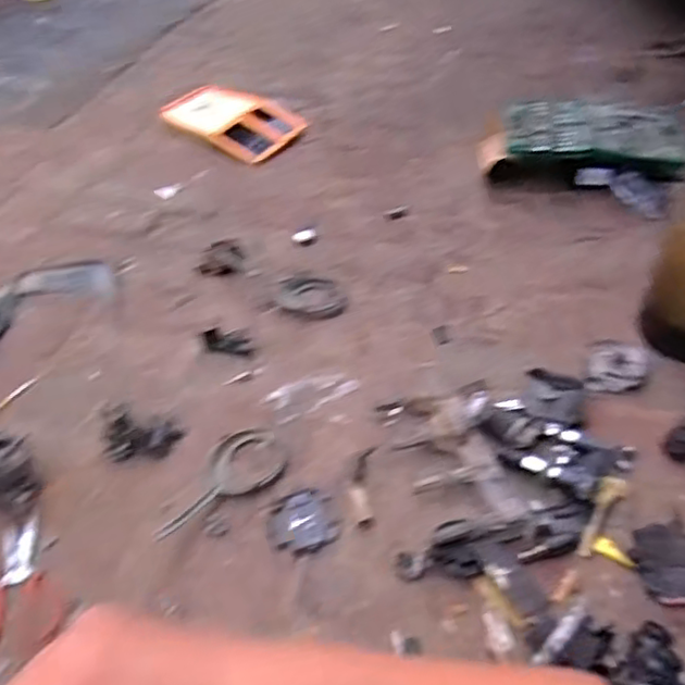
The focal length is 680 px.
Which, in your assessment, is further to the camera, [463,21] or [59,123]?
[463,21]

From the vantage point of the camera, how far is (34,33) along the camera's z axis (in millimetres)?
1996

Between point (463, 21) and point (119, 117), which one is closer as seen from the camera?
point (119, 117)

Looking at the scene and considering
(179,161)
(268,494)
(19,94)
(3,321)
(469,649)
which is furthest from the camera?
(19,94)

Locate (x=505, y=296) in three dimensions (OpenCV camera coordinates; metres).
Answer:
(0.309, -0.088, 1.301)

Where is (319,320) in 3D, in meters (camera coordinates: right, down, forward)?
(-0.042, -0.040, 1.232)

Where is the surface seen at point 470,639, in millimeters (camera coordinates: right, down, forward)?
(161, 374, 860)

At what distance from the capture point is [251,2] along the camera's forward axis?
2.10 metres

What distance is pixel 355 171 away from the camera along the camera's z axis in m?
1.56

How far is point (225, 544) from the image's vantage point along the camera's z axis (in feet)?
3.12

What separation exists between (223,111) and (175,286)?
58.6 cm

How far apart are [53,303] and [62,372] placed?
17.3 centimetres

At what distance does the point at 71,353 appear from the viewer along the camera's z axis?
120.2 cm

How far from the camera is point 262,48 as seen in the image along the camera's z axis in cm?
198.2

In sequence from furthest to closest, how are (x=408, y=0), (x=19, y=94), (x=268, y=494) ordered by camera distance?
(x=408, y=0) > (x=19, y=94) > (x=268, y=494)

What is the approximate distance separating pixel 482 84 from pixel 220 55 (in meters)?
0.74

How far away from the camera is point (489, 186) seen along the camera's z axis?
4.841 ft

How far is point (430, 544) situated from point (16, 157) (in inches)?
51.84

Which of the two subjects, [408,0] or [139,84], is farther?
[408,0]

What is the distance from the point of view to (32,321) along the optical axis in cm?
125.2

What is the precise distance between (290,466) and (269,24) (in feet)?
5.00

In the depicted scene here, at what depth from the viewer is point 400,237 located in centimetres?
140.0

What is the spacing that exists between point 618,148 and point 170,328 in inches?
37.56
